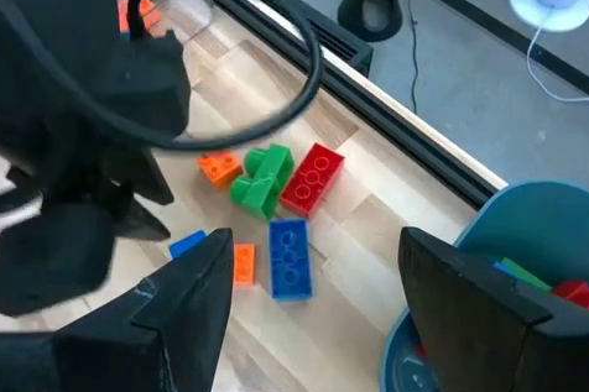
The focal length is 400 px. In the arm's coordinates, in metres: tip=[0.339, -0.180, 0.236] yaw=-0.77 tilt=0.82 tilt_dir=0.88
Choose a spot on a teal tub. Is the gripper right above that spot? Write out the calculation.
Teal tub: pixel (563, 228)
Going straight down, the gripper lands at: (326, 335)
Error right in the image ≈ 0.161 m
Error up in the image ≈ 0.060 m
Image right, in the arm's axes = (cos(yaw), sin(yaw)) = (cos(-0.77), sin(-0.77)) = (0.718, -0.696)
Image up, in the arm's axes = (-sin(yaw), cos(yaw)) = (0.696, 0.718)
Move = error right × image right + error up × image up = 0.161 × (0.718, -0.696) + 0.060 × (0.696, 0.718) = (0.157, -0.069) m
New position = tip + move = (0.339, -0.180) + (0.157, -0.069) = (0.496, -0.249) m
Length of the move = √(0.157² + (-0.069)²) = 0.171 m
Lined up (within 0.02 m)? 0.171 ≥ 0.02, so no
